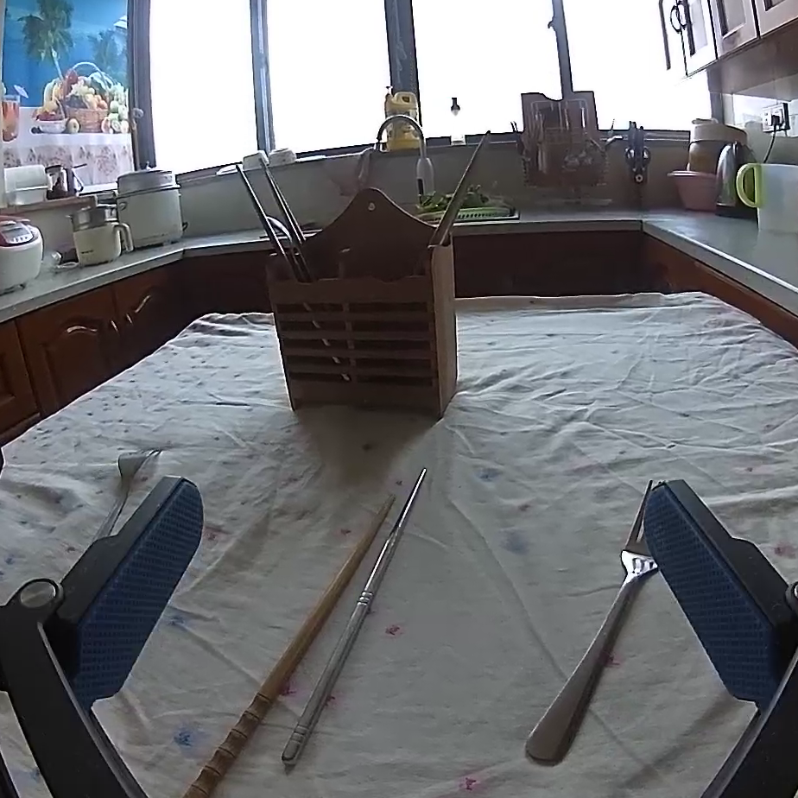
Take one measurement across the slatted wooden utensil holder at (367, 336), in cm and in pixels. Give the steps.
Real size ≈ 19.0 cm
Opposite edges: (358, 194), (364, 407)
Size in pixels = √((364 − 358)² + (407 − 194)²) = 213 px
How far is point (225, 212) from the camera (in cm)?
216.9
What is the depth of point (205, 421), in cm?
44.2
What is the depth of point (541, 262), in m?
1.436
